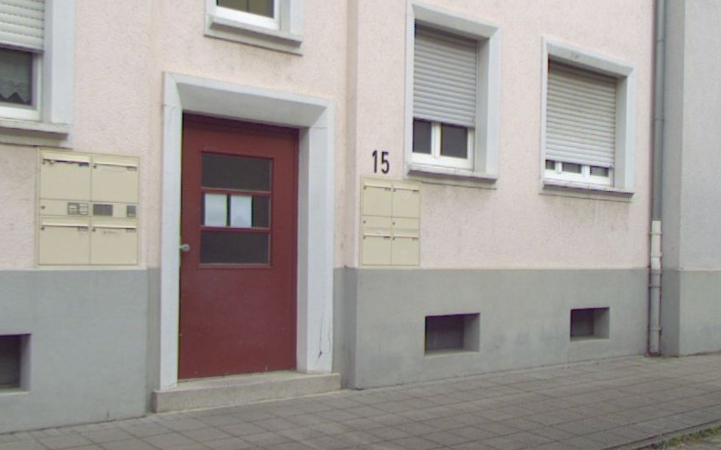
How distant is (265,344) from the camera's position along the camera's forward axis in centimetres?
750

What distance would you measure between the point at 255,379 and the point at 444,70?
3647 millimetres

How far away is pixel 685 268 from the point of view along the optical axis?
425 inches

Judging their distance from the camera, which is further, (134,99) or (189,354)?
(189,354)

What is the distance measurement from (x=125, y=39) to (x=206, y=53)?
0.78 metres

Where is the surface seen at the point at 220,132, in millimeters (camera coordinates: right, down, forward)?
(-1183, -756, 7243)

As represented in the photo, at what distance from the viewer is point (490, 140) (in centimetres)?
903

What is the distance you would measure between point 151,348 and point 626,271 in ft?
20.9

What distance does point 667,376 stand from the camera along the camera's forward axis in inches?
358

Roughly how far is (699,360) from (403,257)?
441 cm

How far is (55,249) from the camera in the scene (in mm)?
5934

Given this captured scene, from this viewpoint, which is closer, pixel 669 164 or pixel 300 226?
pixel 300 226

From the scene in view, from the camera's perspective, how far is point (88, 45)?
20.2 feet

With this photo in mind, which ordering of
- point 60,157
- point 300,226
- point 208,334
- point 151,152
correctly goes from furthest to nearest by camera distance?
point 300,226 > point 208,334 > point 151,152 > point 60,157

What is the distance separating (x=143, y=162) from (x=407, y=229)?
2.77 metres

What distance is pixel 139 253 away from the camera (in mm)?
6347

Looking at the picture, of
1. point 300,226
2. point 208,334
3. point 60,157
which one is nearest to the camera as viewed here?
point 60,157

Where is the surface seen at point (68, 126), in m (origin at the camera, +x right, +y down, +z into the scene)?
(-2.05, -0.66, 5.98)

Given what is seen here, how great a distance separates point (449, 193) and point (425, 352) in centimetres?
156

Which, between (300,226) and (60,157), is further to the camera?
(300,226)

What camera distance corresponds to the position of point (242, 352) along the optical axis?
732 cm

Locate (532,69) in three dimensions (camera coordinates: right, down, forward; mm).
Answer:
(1885, -1643, 9449)

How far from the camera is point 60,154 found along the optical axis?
600 cm
